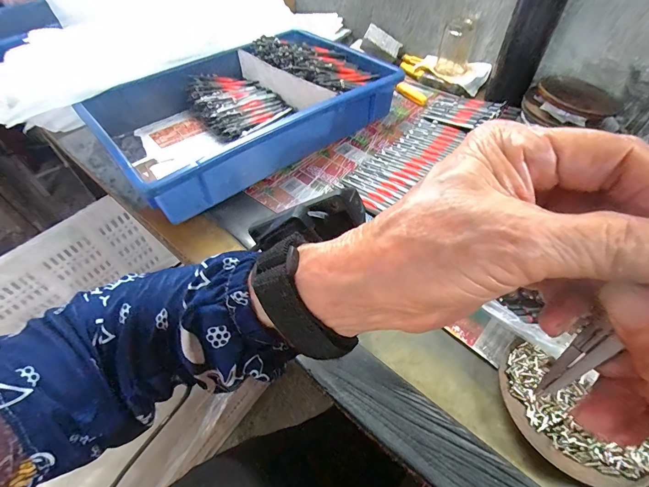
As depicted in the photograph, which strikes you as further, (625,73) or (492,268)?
(625,73)

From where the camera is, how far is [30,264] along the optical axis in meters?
0.557

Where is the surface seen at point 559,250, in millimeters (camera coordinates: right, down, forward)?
(72, 2, 98)

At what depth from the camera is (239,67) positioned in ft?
1.889

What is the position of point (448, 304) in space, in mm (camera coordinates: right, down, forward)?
(43, 21, 112)

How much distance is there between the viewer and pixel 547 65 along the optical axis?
53.6cm

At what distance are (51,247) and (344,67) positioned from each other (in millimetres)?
602

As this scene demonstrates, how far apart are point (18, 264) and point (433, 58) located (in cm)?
84.7

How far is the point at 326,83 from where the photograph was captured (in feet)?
1.589

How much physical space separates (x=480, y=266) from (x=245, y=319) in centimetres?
10.6

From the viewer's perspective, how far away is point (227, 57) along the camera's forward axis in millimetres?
551

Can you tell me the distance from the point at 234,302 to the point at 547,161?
0.460ft

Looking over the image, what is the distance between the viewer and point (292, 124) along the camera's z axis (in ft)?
1.370

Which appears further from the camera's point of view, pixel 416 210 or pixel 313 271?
pixel 313 271

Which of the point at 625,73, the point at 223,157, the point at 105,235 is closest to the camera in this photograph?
the point at 223,157

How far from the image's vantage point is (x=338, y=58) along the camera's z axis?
546mm

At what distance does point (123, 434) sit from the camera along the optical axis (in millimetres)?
228

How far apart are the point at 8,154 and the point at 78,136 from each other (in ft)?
2.149

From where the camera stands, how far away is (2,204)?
3.547 feet

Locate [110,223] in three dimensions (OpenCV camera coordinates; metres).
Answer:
(-0.421, -0.040, 0.633)

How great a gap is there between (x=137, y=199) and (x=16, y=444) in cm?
34.3

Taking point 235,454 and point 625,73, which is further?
point 625,73

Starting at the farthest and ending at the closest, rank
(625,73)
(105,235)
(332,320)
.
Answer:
1. (105,235)
2. (625,73)
3. (332,320)
